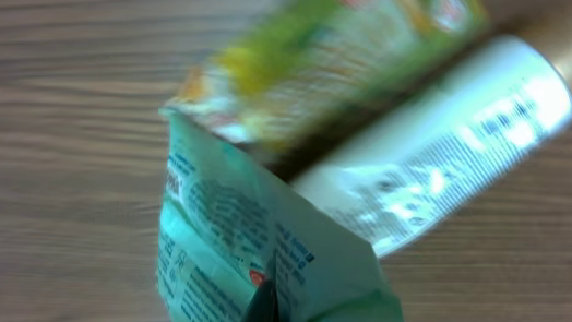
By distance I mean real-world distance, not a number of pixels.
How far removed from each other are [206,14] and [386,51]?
9.4 centimetres

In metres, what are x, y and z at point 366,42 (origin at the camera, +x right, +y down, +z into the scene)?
(0.038, -0.057, 0.170)

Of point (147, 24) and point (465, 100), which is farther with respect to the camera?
point (147, 24)

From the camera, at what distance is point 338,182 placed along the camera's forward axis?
16.0cm

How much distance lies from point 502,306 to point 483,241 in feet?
0.179

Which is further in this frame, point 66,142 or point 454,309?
point 454,309

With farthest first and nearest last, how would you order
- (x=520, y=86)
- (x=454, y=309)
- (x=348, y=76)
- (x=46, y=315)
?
(x=46, y=315)
(x=454, y=309)
(x=348, y=76)
(x=520, y=86)

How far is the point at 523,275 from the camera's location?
22.4 centimetres

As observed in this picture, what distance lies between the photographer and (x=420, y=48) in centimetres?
17.4

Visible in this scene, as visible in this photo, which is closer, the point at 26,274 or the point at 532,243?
the point at 532,243

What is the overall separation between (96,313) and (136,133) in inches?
5.57

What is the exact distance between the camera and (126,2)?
18.7 cm

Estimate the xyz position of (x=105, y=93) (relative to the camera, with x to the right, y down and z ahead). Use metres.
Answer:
(-0.102, -0.038, 0.203)

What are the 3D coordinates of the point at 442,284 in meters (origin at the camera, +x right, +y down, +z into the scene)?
(0.104, 0.082, 0.228)

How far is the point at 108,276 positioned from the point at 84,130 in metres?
0.102

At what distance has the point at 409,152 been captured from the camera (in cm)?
15.6

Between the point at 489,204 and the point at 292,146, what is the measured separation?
0.127 meters

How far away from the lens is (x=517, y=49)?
14.8 cm

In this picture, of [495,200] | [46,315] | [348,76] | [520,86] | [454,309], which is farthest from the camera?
[46,315]

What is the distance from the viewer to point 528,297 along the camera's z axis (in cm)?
22.9

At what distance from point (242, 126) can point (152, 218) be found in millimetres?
98

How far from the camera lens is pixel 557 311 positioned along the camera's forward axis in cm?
23.1

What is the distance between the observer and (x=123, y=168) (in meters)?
0.216
